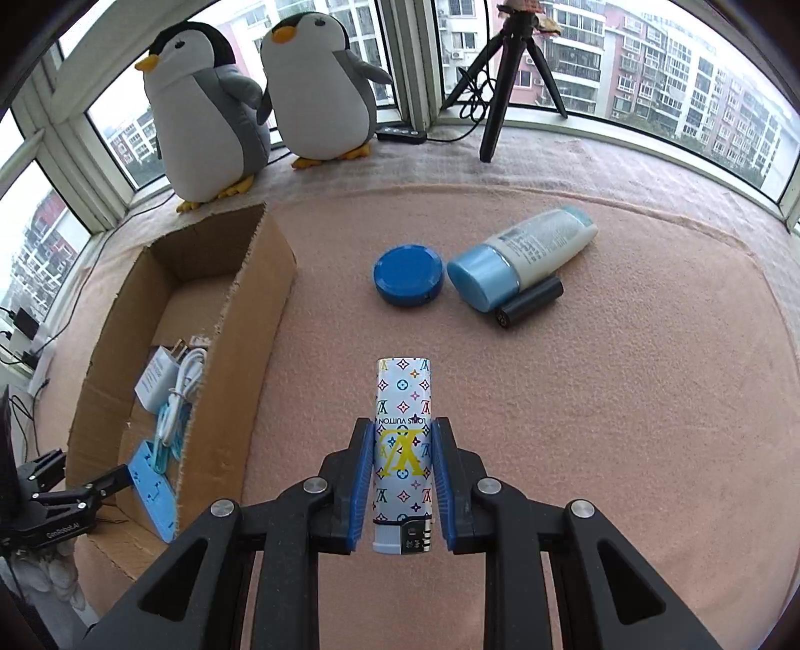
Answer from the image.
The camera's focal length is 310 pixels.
Width of the blue round lid please. [cm] Tell me briefly.
Answer: That'd be about 4.8 centimeters.
What's the camera's distance to the blue round lid in cm? Tell me briefly.
Answer: It's 20.6 centimeters away.
Estimate the real-world distance between the blue round lid at pixel (409, 274) and the cardboard box at pixel (215, 278). [cm] Tell me briefly.
Answer: Roughly 18.8 centimeters.
